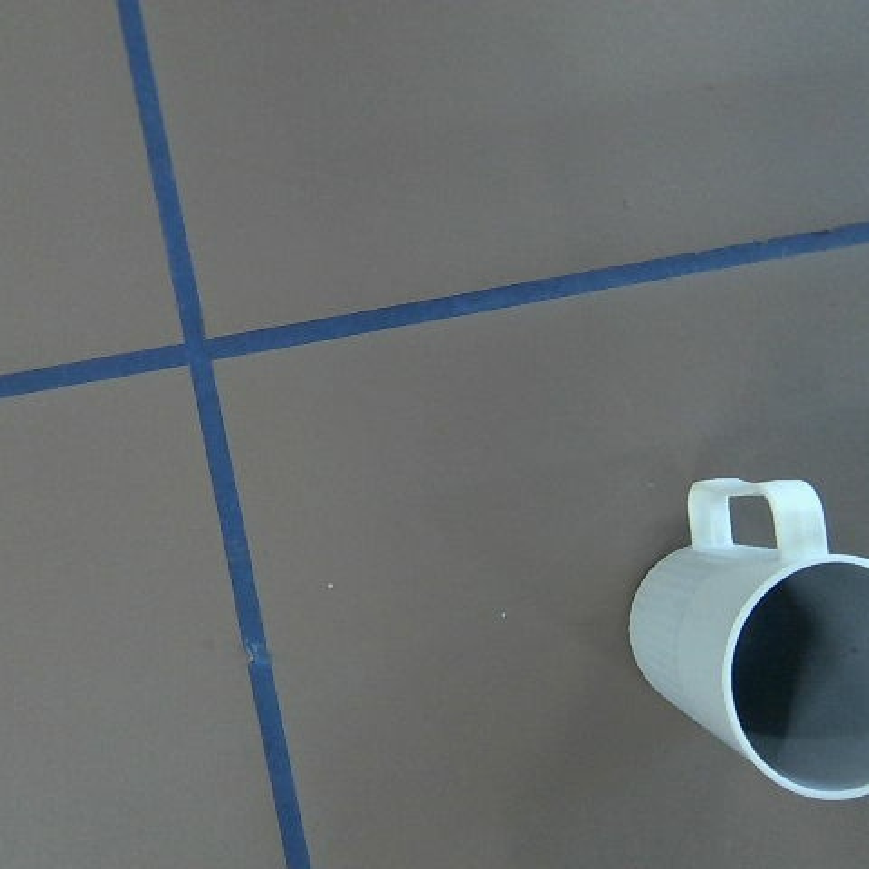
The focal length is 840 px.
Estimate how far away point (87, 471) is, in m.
0.36
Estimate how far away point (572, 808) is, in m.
0.37
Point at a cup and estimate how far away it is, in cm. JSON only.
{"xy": [799, 650], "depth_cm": 36.8}
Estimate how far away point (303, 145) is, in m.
0.38
